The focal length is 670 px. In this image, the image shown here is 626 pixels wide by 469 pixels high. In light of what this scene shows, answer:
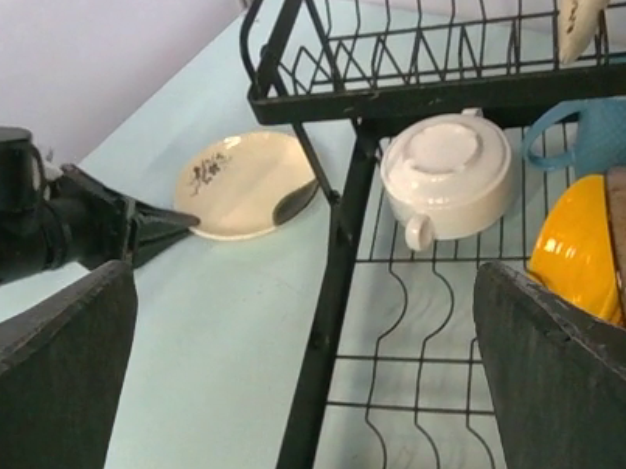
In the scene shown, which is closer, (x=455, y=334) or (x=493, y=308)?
(x=493, y=308)

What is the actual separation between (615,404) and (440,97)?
0.270m

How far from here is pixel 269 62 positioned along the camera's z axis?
39.9 centimetres

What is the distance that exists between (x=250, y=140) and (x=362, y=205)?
0.673 feet

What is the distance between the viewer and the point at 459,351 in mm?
491

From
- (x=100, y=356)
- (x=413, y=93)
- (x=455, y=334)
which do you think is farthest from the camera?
(x=455, y=334)

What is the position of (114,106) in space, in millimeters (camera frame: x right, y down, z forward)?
(-268, -173, 889)

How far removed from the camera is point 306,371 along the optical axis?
18.48 inches

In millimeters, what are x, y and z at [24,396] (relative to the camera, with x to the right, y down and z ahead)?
(-40, 22, 93)

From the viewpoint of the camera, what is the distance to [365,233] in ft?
1.921

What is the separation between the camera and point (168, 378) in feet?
1.919

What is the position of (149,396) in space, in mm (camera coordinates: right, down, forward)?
(-140, 138, 579)

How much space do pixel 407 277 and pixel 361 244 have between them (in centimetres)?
5.7

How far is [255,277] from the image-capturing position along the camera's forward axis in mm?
624

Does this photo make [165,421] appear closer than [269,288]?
Yes

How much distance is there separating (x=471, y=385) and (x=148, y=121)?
21.55 inches

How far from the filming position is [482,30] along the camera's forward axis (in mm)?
733

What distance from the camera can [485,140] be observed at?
53.8 cm

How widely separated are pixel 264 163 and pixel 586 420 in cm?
63.9

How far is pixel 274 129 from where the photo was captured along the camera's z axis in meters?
0.748

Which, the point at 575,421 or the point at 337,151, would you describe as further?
the point at 337,151

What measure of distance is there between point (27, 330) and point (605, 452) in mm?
84

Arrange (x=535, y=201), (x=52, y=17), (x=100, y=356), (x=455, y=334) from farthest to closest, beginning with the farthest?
(x=52, y=17) > (x=535, y=201) > (x=455, y=334) > (x=100, y=356)
